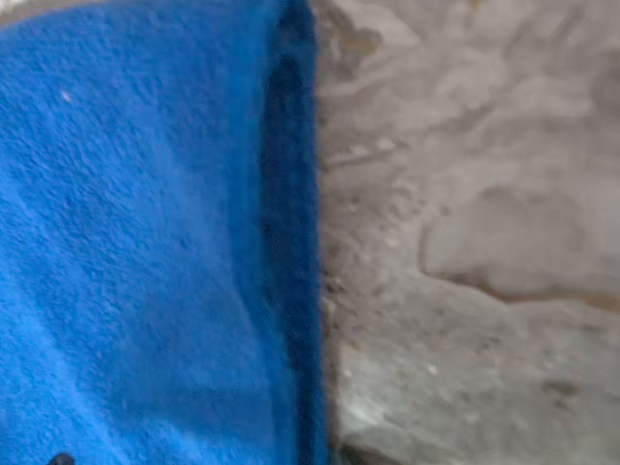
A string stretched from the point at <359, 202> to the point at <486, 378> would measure 4 cm.
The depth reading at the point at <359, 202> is 8 cm.
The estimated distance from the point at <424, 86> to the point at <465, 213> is 2 cm.
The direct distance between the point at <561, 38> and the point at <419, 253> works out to 3 cm.
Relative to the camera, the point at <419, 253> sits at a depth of 8 cm.
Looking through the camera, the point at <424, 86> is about 7 cm away.
